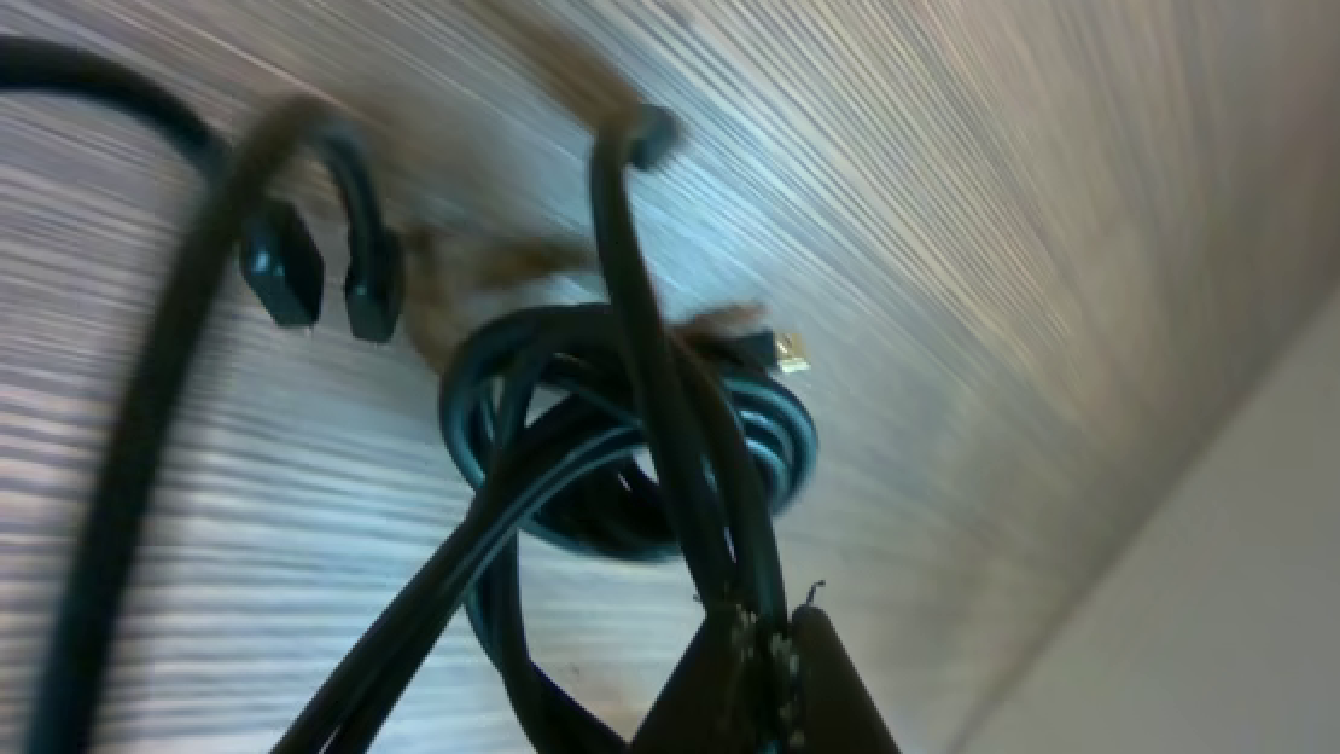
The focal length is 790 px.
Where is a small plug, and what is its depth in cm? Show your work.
Pixel: (281, 257)
Edge pixels: (256, 215), (311, 325)
Span in the image = √((311 − 256)² + (325 − 215)²) = 123 px
Real span ≈ 2.6 cm
Distance from the camera = focal length × real span / span in the image = 790 × 2.6 / 123 = 16.7 cm
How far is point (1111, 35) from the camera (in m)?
0.302
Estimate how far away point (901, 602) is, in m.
0.502
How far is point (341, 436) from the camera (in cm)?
19.0
